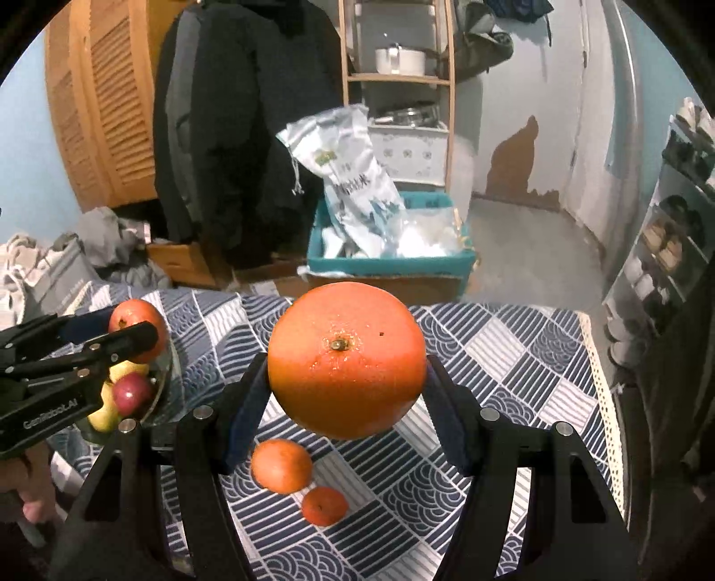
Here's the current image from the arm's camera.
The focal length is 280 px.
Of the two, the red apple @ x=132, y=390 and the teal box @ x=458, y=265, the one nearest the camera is the red apple.
